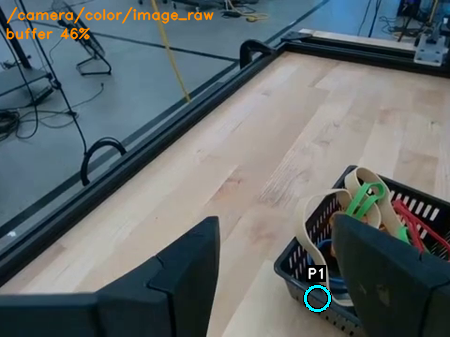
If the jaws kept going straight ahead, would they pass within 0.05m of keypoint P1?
nope

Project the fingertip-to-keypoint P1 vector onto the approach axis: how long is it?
0.074m

